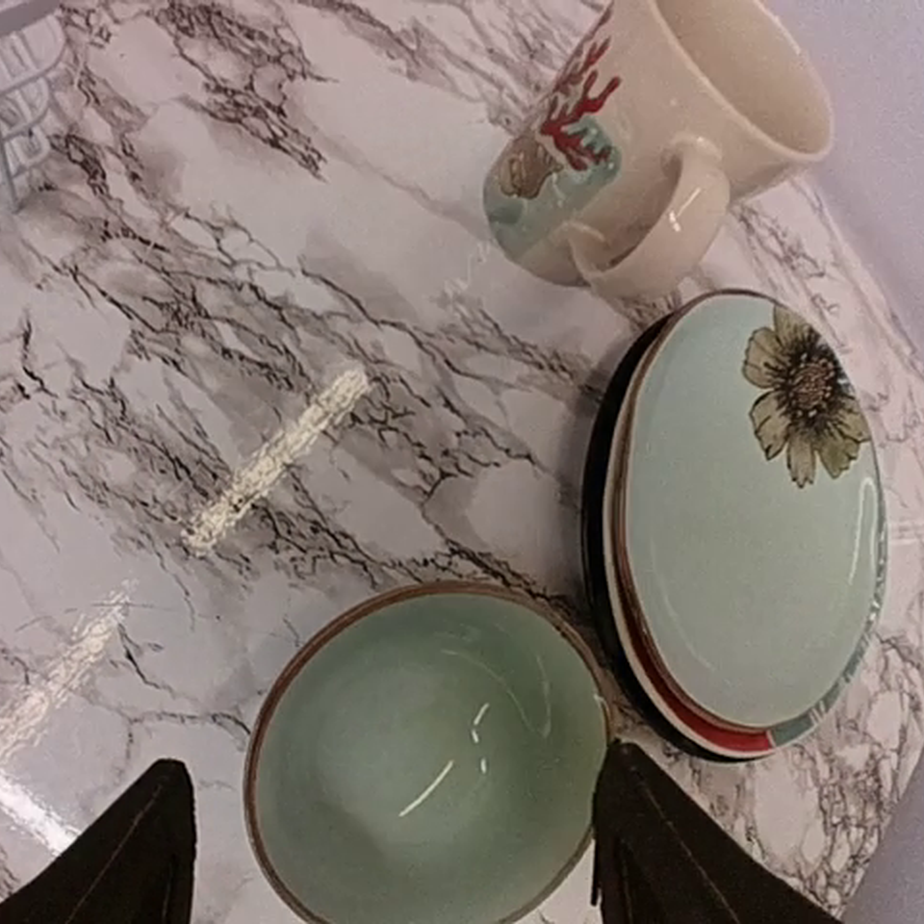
(1) Along the gripper's pointing direction, would the green bowl at (430, 740) lie beyond a 3 cm advance?
Solution: Yes
(2) With respect to the gripper, is the green bowl at (430, 740) located on the left or on the right?
Solution: Right
(3) how far ahead of the gripper tips is the cream mug at (688, 104) along its axis
Round it.
Solution: Around 13 cm
(4) In which lateral direction, left or right, does the cream mug at (688, 104) sit relative to the gripper?
Solution: Right
(5) What is the depth gap between the gripper fingertips and the flower-marked green plate at (751, 557), along the approach direction only? Round it.
Solution: Around 16 cm
(6) With respect to the gripper, is the flower-marked green plate at (751, 557) located on the left or on the right?
Solution: Right
